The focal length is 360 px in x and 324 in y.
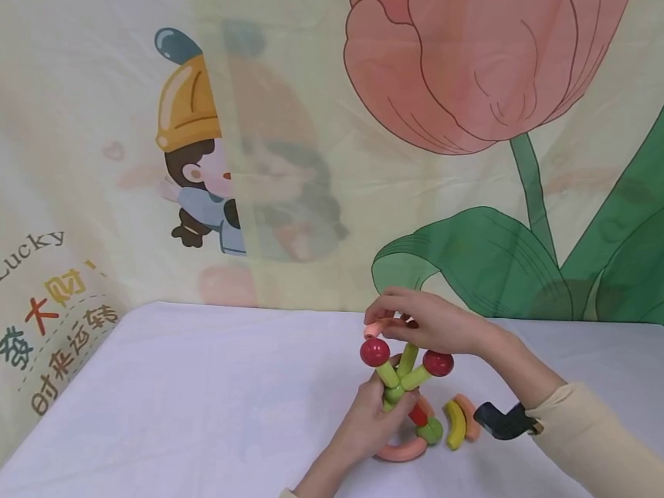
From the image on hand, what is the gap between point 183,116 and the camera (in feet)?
1.57

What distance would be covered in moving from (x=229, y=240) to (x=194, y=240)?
0.188ft

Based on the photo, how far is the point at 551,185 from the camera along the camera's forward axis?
1.611ft

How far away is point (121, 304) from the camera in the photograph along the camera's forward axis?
73.6 cm

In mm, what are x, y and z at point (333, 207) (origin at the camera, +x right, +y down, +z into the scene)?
(4, -68, 534)

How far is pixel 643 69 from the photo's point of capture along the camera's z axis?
1.286ft

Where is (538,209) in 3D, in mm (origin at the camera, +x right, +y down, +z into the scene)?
(304, -64, 517)

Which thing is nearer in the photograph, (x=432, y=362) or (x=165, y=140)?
(x=432, y=362)

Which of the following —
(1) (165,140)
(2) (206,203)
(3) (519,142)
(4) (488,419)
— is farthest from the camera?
(2) (206,203)

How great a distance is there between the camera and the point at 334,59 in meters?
0.40

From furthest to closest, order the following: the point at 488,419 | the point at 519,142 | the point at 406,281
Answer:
1. the point at 406,281
2. the point at 519,142
3. the point at 488,419

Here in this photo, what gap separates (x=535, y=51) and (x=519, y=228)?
0.869 ft

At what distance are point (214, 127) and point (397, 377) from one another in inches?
16.77

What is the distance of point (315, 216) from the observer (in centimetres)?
54.7

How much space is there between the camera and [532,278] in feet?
1.99

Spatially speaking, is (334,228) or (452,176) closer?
(452,176)

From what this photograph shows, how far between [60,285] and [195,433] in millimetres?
387

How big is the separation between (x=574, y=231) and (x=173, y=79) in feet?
2.01

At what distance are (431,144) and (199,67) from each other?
29.9cm

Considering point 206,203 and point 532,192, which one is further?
point 206,203

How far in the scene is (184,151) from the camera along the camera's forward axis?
1.685ft

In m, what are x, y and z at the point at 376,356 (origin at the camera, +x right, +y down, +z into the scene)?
(0.051, 0.135, 0.410)

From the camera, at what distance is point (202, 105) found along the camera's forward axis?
46.8 centimetres
